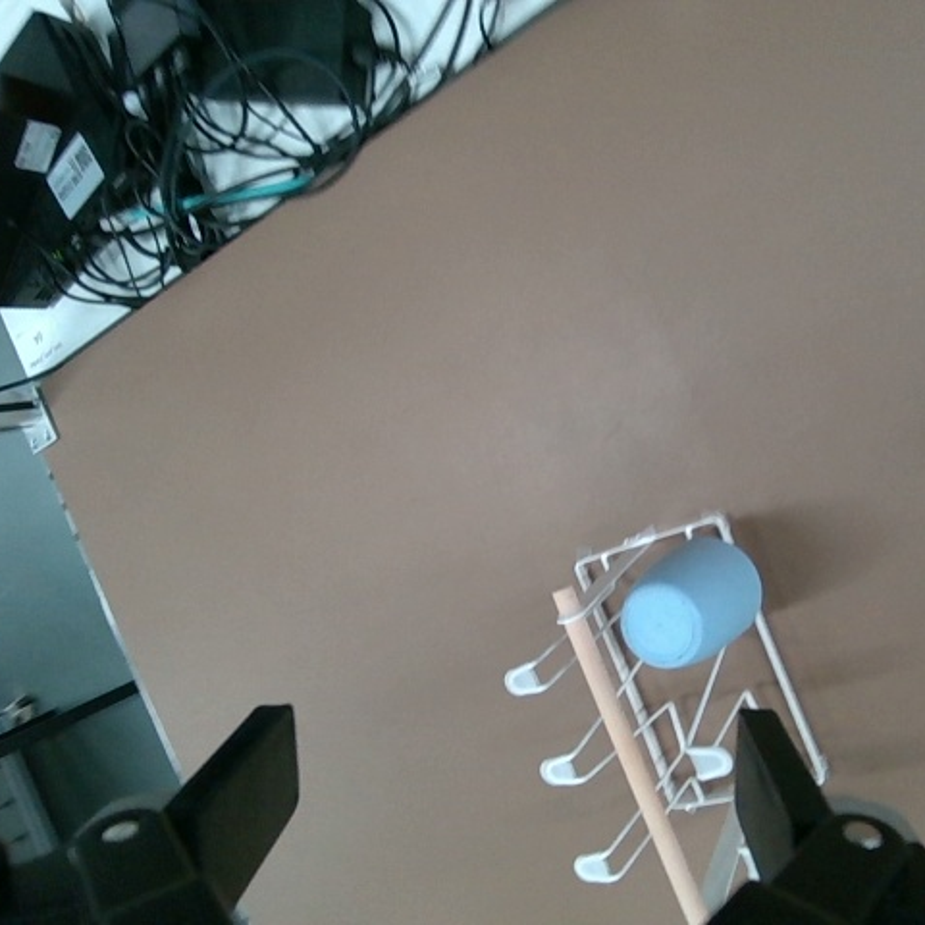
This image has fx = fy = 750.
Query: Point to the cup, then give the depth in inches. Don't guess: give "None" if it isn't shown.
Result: [688, 606], 17.4 inches
